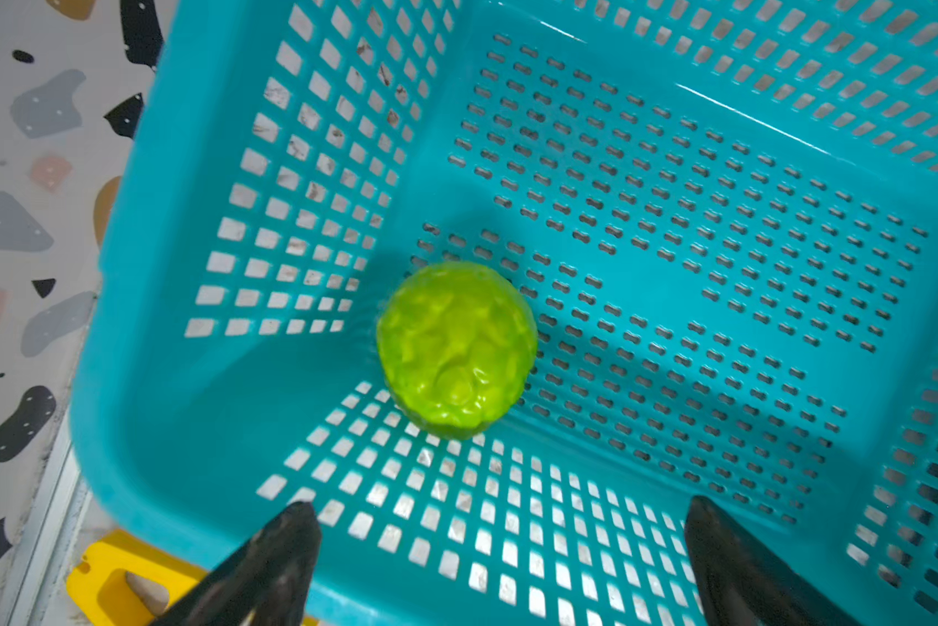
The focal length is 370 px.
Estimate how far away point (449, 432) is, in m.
0.15
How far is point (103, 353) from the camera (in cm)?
10.2
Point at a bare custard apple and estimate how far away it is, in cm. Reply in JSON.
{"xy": [457, 347], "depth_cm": 14.0}
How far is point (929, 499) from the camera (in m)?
0.17
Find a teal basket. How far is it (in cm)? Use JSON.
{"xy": [145, 238], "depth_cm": 9.9}
